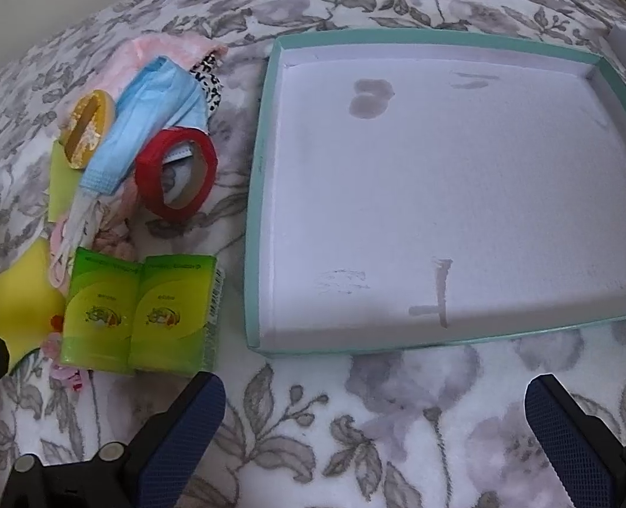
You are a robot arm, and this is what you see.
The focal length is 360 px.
distance camera to the point at column 532, row 474	0.14m
3D dist the point at column 123, row 424 to the point at column 589, row 210	0.32m
the point at column 422, row 75-the point at column 243, row 383 closer to camera	the point at column 243, row 383
the point at column 270, row 434 depth value	0.17m
further back: the point at column 123, row 424 or the point at column 184, row 42	the point at column 184, row 42
camera range to the point at column 589, row 210	0.19m
3D dist the point at column 184, row 42 to the point at column 243, row 383	0.23m
